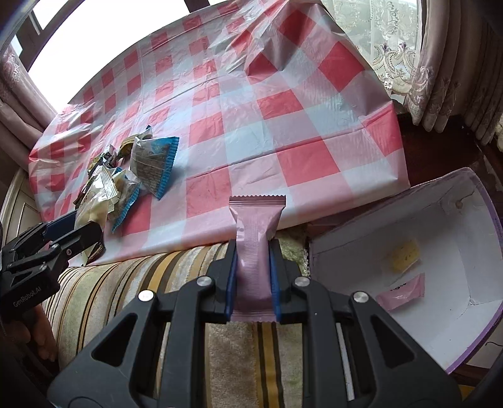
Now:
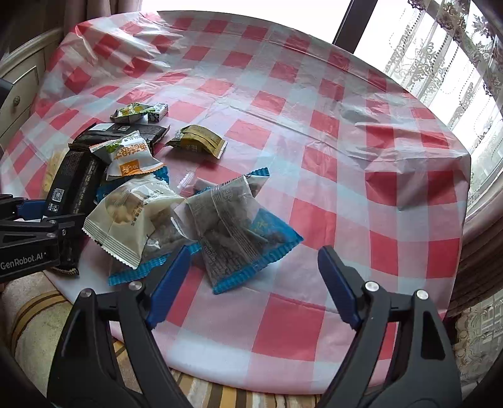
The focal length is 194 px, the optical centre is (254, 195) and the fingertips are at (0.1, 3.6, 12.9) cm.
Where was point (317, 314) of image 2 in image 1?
[223, 171]
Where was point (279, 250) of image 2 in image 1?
[171, 152]
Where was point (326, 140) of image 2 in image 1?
[208, 78]
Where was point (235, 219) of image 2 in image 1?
[142, 155]
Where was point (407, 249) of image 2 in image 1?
[305, 87]
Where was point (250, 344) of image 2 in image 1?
[184, 214]
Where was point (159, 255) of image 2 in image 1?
[127, 201]
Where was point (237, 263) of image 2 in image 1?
[158, 175]
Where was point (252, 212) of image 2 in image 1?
[147, 146]
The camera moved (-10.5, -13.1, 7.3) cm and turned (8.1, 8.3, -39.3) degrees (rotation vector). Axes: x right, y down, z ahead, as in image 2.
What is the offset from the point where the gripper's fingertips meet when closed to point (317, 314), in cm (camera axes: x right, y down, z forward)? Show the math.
Match in image 1: (223, 171)
Lens distortion: too large to triangulate
Estimated depth ~ 14.2 cm
Right of the camera ~ 5.6 cm
Down from the camera ~ 10.6 cm
Offset = (right, down, depth) - fingertips = (5.6, 10.6, 14.2) - (0.1, 3.6, 12.9) = (5.5, 7.0, 1.3) cm
Between the fingers? no
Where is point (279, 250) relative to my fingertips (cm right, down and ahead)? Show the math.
Match in image 1: (171, 152)
Lens distortion: too large to triangulate
Estimated depth ~ 14.5 cm
Right of the camera ~ 1.9 cm
Down from the camera ~ 4.3 cm
Offset = (right, down, depth) - fingertips = (1.9, 4.3, 14.5) - (0.1, 3.6, 12.9) = (1.8, 0.7, 1.6) cm
Between the fingers? maybe
